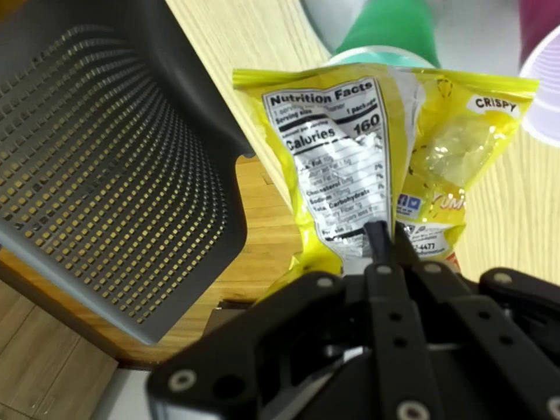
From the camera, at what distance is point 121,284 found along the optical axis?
0.680 meters

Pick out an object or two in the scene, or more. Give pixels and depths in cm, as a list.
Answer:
- yellow snack bag (391,163): 15.0 cm

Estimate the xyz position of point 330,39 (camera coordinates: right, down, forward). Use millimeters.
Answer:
(43, -143, 357)

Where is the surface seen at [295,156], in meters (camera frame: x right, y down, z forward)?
(0.006, -0.019, 0.155)

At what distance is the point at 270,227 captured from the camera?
1811mm

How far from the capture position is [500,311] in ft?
0.319

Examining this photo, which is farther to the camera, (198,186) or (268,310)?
(198,186)

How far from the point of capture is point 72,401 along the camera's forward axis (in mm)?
3117

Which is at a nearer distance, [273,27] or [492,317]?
[492,317]

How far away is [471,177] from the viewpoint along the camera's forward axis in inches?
6.51

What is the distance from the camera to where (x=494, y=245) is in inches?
19.21

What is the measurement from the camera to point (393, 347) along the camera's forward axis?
3.43 inches

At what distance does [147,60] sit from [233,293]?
1790 millimetres

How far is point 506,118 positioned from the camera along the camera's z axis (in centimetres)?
16.0

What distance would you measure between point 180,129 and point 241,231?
0.733 ft

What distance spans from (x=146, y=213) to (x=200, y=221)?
0.332ft

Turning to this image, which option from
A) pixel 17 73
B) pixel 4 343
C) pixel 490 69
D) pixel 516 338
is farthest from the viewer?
pixel 4 343

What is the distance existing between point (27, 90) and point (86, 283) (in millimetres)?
275
